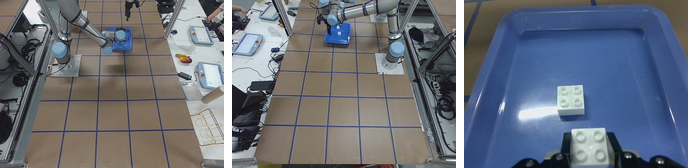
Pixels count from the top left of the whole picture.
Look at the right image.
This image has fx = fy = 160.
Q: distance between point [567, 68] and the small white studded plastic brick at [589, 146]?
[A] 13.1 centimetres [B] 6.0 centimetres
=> A
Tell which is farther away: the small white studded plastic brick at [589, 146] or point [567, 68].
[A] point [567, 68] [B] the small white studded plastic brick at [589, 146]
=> A
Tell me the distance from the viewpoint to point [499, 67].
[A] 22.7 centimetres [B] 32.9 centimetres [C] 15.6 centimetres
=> A
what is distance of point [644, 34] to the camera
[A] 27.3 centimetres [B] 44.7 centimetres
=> A
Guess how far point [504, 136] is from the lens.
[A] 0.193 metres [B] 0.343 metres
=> A
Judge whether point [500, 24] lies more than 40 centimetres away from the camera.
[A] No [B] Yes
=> A
